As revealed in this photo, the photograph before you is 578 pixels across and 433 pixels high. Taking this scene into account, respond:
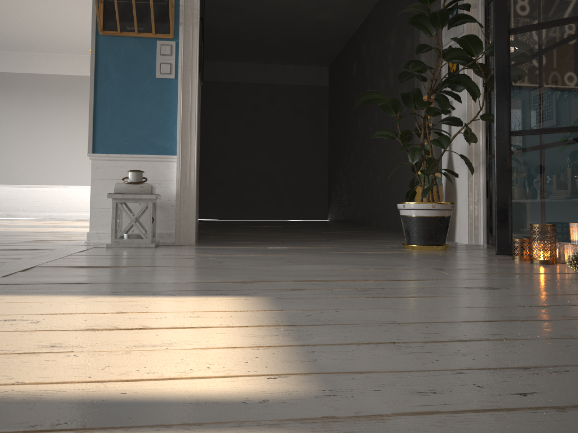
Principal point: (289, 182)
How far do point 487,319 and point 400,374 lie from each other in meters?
0.48

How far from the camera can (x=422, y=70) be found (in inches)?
127

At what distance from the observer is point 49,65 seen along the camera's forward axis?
9081 millimetres

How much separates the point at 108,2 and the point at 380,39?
159 inches

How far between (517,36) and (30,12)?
684 cm

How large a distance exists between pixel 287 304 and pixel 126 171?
2.34 meters

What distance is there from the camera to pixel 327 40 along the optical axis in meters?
8.21

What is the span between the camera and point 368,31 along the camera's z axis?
7.09m

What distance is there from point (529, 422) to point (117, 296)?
1123 millimetres

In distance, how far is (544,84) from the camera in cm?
258

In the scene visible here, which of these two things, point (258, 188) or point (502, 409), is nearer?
point (502, 409)

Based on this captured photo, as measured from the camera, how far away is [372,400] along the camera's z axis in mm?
668

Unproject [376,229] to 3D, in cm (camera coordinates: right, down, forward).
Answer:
(101, 55, 581)

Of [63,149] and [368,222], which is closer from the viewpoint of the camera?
[368,222]

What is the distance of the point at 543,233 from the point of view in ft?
7.91

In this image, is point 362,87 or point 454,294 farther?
point 362,87

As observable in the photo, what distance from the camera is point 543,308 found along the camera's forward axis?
131 cm

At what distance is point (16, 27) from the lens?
7.78 m

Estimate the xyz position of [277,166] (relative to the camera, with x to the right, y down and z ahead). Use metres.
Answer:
(-0.21, -0.31, 9.55)

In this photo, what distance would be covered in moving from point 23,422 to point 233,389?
0.26 m

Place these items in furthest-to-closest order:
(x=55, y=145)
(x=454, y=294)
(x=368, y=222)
(x=55, y=145) > (x=368, y=222) > (x=454, y=294)

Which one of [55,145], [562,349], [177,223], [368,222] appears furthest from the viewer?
[55,145]

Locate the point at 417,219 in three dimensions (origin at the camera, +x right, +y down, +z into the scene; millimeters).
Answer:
(784, 224, 3051)
